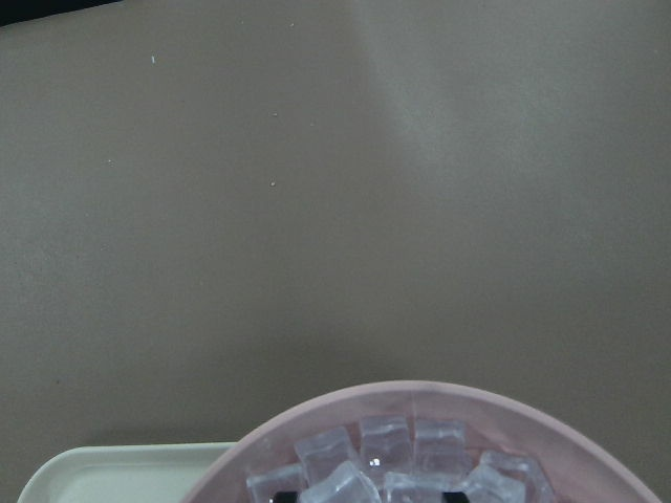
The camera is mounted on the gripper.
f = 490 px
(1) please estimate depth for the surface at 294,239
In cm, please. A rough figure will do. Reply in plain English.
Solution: The distance between the lens and the surface at 294,239 is 31 cm.
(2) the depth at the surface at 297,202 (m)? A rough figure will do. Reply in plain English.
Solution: The camera is separated from the surface at 297,202 by 0.32 m.
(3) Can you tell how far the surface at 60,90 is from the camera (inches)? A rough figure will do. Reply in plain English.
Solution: From the lens, the surface at 60,90 is about 15 in away.
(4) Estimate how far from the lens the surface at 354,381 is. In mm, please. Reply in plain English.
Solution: Relative to the camera, the surface at 354,381 sits at a depth of 277 mm.
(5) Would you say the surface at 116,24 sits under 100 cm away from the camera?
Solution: Yes.
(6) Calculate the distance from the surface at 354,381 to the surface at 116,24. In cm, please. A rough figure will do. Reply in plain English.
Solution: In the real scene, the surface at 354,381 and the surface at 116,24 are separated by 35 cm, point to point.
